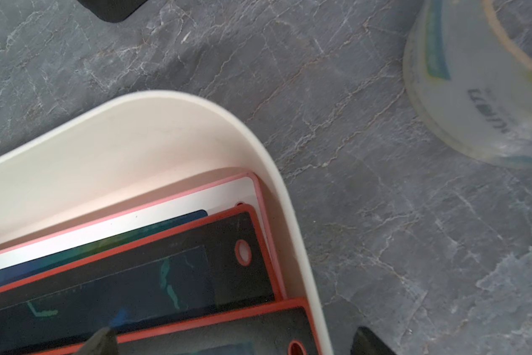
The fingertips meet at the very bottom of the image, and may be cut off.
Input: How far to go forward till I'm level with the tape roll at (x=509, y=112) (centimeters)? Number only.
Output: 3.7
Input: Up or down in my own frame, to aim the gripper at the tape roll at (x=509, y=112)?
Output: up
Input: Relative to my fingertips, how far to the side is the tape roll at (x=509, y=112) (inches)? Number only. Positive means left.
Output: -3.7
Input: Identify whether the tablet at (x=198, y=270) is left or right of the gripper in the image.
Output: left
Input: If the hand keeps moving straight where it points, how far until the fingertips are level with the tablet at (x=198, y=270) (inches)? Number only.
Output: 1.8
